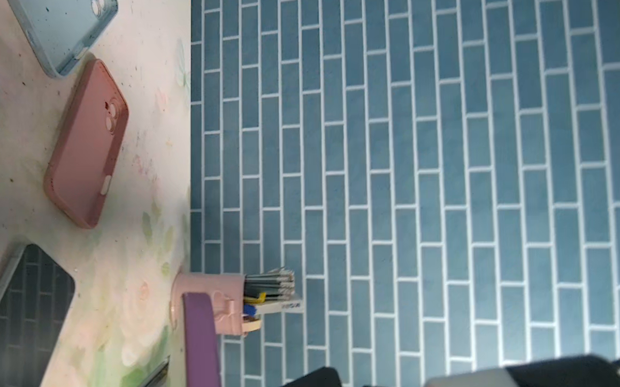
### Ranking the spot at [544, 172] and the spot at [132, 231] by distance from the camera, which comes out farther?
the spot at [544, 172]

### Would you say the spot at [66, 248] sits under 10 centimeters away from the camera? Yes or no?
no

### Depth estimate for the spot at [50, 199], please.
roughly 25.2 centimeters

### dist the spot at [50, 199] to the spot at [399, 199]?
roughly 60.1 centimeters

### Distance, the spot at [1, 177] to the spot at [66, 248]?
roughly 8.9 centimeters

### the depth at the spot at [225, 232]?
roughly 72.1 centimeters

